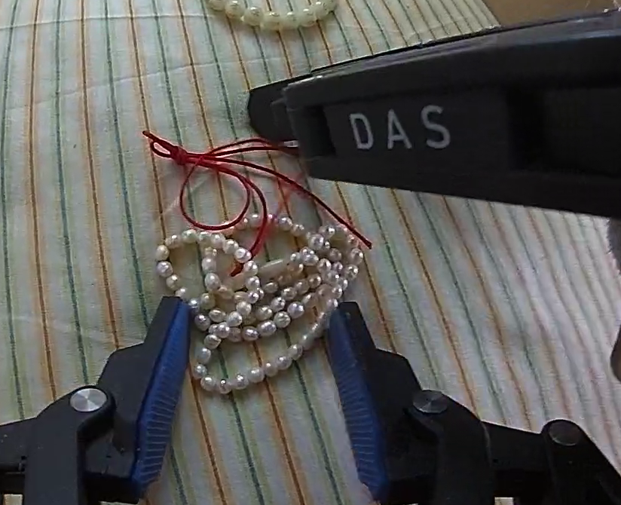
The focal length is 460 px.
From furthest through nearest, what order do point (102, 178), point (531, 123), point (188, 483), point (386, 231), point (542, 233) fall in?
point (542, 233)
point (386, 231)
point (102, 178)
point (188, 483)
point (531, 123)

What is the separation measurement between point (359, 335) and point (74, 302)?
7.3cm

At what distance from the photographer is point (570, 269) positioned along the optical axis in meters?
0.164

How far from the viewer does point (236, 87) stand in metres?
0.147

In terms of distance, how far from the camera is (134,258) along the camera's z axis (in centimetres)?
11.9

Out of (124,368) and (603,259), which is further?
(603,259)

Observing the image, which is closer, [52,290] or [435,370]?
[52,290]

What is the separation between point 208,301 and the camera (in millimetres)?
120

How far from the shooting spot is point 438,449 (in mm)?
71

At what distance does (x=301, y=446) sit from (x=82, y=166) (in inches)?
3.91

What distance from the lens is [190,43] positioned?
14.8cm

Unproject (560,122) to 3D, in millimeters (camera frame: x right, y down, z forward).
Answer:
(26, -12, 41)

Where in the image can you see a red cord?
(231, 179)

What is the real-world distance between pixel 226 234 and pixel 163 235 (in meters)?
0.018

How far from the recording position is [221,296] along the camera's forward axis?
0.122m

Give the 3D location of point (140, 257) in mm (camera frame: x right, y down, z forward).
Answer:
(-46, 2, 120)

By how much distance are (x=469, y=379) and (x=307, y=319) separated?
55 mm

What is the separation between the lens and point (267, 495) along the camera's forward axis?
10.7 centimetres
